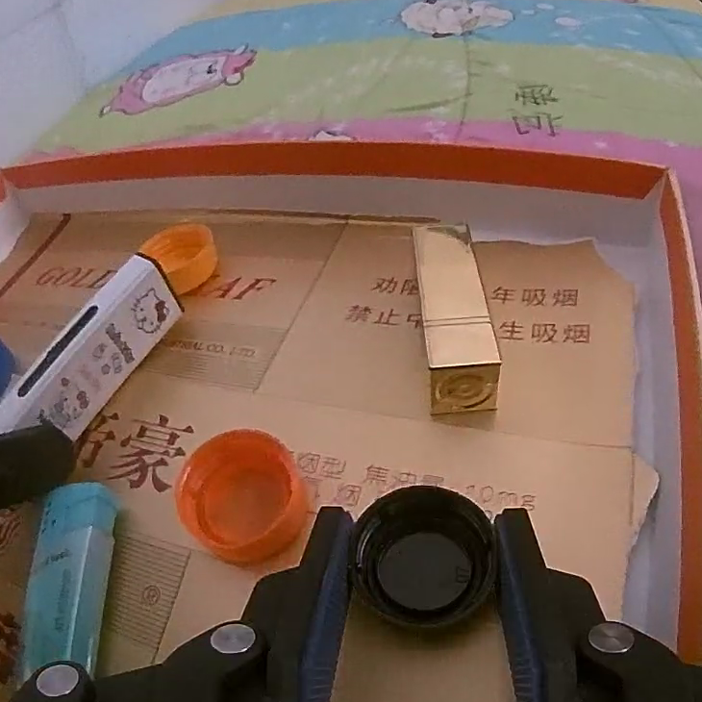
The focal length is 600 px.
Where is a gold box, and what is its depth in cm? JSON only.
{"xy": [457, 322], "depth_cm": 14.9}
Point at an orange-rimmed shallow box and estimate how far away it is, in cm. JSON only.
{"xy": [323, 378], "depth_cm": 16.3}
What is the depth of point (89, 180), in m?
0.223
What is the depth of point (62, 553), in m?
0.119
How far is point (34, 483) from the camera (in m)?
0.127
